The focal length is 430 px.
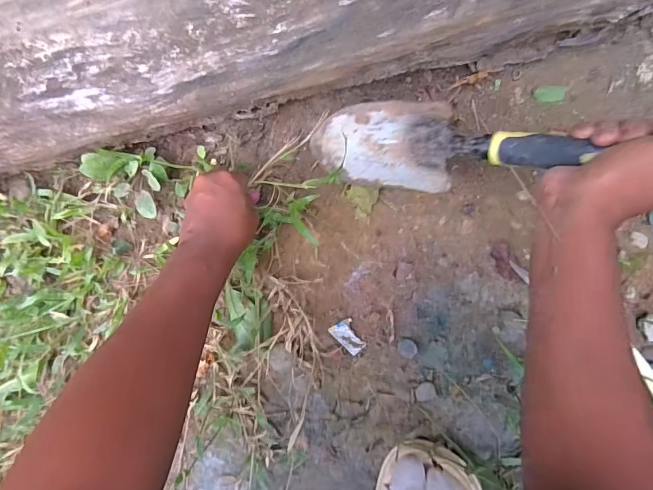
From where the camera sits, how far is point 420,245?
1.464 ft

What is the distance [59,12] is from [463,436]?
0.514 metres

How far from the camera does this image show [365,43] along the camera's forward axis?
35.3cm

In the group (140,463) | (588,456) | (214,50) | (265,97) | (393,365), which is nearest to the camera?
(140,463)

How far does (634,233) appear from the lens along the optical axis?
42.5 centimetres

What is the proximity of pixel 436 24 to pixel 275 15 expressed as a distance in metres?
0.131

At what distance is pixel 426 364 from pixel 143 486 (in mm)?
299

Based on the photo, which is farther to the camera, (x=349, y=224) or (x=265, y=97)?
(x=349, y=224)

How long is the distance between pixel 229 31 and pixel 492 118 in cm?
28.3

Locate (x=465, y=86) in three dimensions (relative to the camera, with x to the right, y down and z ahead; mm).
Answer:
(147, -168, 450)

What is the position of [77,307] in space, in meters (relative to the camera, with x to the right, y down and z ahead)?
(-0.272, 0.068, 0.465)

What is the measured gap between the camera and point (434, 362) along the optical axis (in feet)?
1.431

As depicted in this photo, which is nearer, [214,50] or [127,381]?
[127,381]

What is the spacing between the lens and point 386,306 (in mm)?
442

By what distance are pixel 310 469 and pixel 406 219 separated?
28.7 cm

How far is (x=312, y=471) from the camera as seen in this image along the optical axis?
1.498 feet

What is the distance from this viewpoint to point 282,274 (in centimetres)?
44.9

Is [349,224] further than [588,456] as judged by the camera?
Yes

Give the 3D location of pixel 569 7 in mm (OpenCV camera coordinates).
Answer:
(207, -203, 364)

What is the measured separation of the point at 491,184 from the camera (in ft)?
1.480

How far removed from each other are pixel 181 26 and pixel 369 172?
203 mm

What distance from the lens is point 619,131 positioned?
11.38 inches

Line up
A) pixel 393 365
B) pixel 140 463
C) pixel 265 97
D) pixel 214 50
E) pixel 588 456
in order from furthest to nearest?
pixel 393 365 > pixel 265 97 > pixel 214 50 > pixel 588 456 > pixel 140 463
